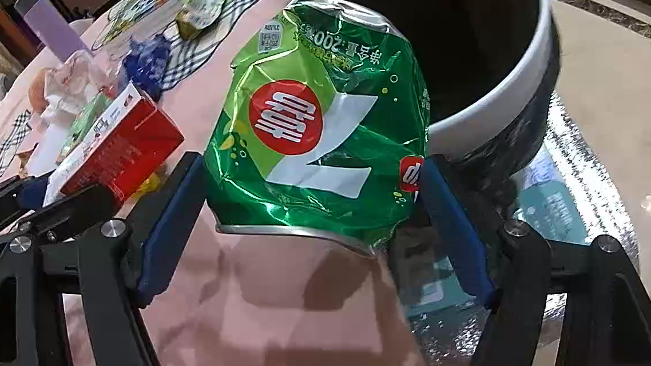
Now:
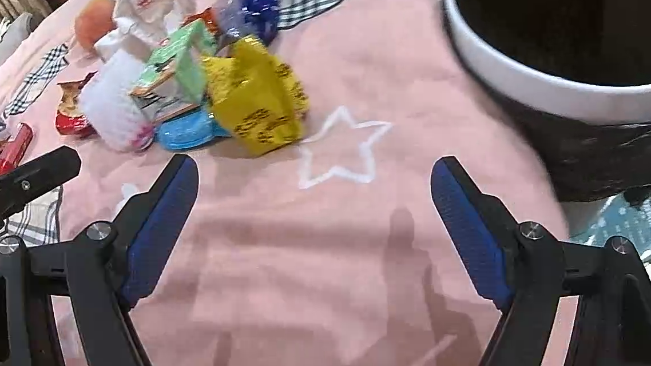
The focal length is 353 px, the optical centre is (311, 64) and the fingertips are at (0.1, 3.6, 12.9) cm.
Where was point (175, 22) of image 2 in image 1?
[92, 92]
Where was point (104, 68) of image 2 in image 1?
[43, 139]
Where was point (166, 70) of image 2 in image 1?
[77, 141]
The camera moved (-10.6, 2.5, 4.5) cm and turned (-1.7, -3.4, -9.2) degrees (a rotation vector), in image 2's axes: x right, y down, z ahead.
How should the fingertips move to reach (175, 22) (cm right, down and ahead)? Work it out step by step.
Match in image 1: (92, 92)
Lens distortion: too large to triangulate
Depth by eye ≈ 33.3 cm
Right of the camera ≈ -13.6 cm
Down from the camera ≈ -4.2 cm
Offset = (right, down, depth) - fingertips = (-13.6, -4.2, 33.3) - (0.1, 3.6, 12.9) = (-13.7, -7.8, 20.4) cm
Between the fingers? no
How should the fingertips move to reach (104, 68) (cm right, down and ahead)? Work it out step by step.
Match in image 1: (43, 139)
Lens distortion: too large to triangulate
Depth by eye ≈ 26.9 cm
Right of the camera ≈ -18.0 cm
Down from the camera ≈ 0.3 cm
Offset = (right, down, depth) - fingertips = (-18.0, 0.3, 26.9) - (0.1, 3.6, 12.9) = (-18.1, -3.3, 14.0) cm
Between the fingers? no
